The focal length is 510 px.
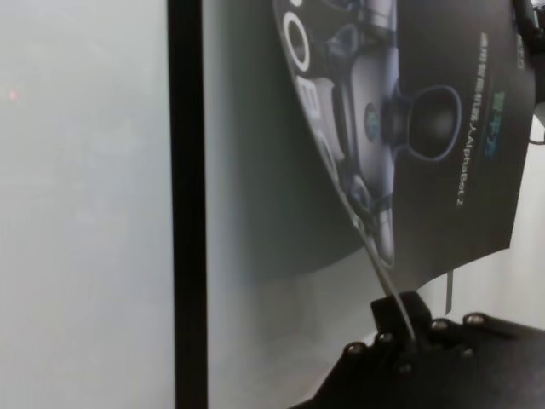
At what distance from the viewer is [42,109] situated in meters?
0.194

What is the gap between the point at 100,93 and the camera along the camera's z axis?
8.23 inches

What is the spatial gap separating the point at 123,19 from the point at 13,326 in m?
0.129

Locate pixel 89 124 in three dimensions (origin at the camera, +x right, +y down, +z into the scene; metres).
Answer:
(-0.076, -0.036, 0.207)

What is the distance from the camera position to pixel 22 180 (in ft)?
0.629

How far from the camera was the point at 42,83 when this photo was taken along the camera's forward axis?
0.193 meters

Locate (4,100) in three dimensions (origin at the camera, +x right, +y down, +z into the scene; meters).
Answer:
(-0.098, -0.040, 0.184)

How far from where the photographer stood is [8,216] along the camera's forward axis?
0.620ft

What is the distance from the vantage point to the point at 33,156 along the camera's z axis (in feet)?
0.635

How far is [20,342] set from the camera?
0.645ft

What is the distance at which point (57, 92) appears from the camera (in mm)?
197

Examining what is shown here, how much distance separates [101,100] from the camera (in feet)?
0.688

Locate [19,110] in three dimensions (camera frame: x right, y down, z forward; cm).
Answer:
(-9.4, -3.8, 18.8)
